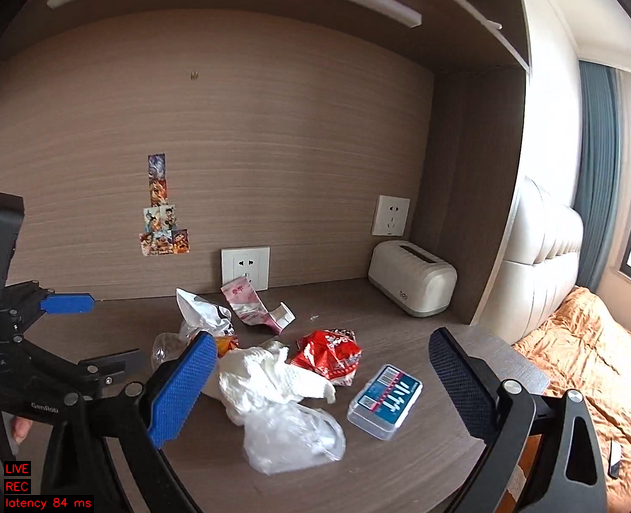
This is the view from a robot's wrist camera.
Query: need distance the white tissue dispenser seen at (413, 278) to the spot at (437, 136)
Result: about 30.8 cm
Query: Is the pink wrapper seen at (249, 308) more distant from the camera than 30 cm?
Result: yes
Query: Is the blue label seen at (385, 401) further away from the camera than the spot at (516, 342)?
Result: no
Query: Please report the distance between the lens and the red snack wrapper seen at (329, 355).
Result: about 26.7 cm
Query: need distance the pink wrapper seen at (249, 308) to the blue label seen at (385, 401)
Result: about 26.5 cm
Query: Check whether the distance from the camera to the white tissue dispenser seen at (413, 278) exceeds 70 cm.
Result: no
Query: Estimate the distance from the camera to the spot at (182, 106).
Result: about 30.5 cm
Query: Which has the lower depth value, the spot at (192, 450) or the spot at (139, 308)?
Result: the spot at (192, 450)
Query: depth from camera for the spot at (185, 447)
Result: about 17.8 cm
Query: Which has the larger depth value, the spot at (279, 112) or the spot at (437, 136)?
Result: the spot at (437, 136)
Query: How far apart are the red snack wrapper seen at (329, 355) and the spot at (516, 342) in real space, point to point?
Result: about 80.2 cm
